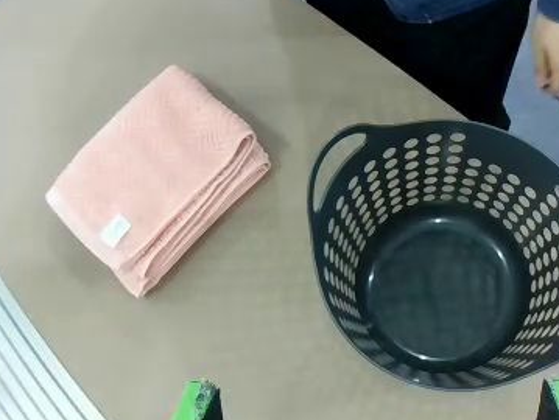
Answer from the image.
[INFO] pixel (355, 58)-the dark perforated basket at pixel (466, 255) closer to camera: The dark perforated basket at pixel (466, 255).
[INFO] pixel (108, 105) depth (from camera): 32.4 inches.
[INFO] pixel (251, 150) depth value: 27.4 inches.
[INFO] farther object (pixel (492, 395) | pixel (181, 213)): Pixel (181, 213).
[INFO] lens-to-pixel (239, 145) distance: 26.9 inches.
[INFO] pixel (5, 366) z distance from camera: 34.5 inches.
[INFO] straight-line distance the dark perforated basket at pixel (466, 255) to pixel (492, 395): 6.6 inches.
